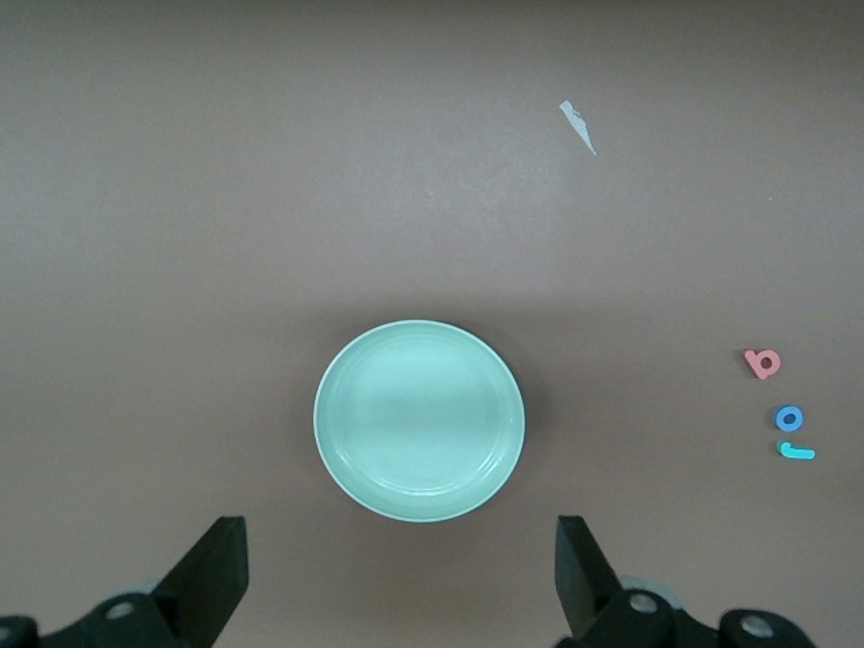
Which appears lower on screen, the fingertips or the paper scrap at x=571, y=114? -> The fingertips are lower in the picture.
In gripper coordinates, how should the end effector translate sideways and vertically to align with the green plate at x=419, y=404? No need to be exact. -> Left: 1 centimeter, down: 4 centimeters.
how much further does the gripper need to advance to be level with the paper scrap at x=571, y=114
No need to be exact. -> Approximately 32 centimeters.
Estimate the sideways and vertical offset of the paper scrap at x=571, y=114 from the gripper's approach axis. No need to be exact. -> You'd move 13 centimeters right and 23 centimeters up.
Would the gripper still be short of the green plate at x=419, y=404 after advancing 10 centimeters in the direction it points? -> Yep.
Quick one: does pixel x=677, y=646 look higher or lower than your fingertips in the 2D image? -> In the 2D image, pixel x=677, y=646 appears lower than the fingertips.
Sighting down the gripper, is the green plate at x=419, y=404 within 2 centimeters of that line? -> Nope.
